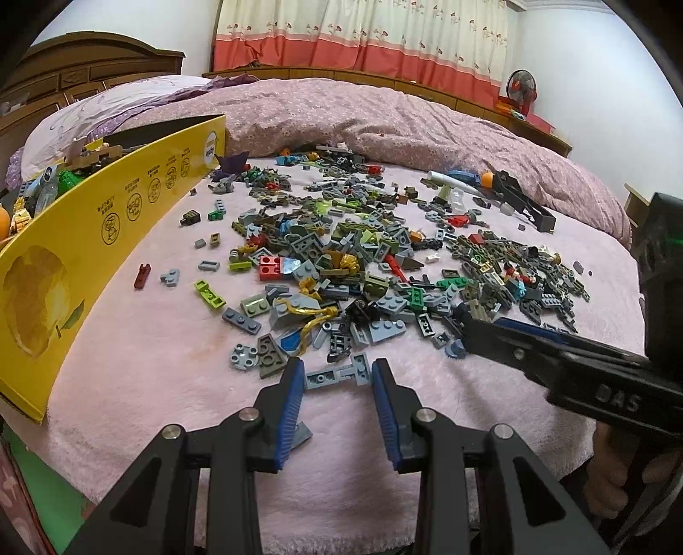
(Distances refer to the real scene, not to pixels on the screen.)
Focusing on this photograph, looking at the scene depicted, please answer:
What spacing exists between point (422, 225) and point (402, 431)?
231 millimetres

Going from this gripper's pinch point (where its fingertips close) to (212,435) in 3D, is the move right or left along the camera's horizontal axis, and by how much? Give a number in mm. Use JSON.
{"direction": "left", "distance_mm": 41}

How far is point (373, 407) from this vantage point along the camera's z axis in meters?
0.121

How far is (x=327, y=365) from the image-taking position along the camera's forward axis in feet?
0.445

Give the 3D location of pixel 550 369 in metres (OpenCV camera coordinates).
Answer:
(0.090, 0.031, 0.079)

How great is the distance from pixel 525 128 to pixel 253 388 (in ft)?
8.635

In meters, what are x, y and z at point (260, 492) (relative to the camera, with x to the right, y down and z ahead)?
(-0.032, 0.084, 0.085)

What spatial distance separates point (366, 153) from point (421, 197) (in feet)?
0.531

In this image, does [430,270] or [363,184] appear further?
[363,184]

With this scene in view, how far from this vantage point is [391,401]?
0.088m

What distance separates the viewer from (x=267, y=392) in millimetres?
93

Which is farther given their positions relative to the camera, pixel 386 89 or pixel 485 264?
pixel 386 89

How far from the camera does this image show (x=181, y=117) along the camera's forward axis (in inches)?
14.48

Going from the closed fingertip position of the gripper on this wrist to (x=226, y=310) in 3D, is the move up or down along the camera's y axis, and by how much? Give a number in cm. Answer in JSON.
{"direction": "up", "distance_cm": 2.5}

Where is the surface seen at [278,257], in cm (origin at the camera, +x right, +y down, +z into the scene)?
(-4.0, -2.6, 17.8)

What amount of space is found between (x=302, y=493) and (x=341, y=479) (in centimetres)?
1.8

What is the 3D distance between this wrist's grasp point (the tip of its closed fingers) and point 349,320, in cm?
3.1

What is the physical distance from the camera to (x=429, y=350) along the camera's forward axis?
0.150 m

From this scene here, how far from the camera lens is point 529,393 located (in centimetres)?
13.0

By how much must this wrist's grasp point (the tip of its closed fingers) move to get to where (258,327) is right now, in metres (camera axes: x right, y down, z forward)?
(-0.044, -0.016, 0.013)

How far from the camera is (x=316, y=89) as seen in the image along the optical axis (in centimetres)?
50.8

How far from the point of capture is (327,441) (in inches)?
4.18

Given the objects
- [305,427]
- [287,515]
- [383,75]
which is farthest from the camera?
[383,75]

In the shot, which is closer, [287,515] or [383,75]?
[287,515]

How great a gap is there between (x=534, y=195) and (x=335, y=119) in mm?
480

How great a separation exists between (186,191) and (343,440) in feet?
1.130

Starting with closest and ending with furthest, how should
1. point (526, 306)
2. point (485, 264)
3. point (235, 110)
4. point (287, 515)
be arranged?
point (287, 515) < point (526, 306) < point (485, 264) < point (235, 110)
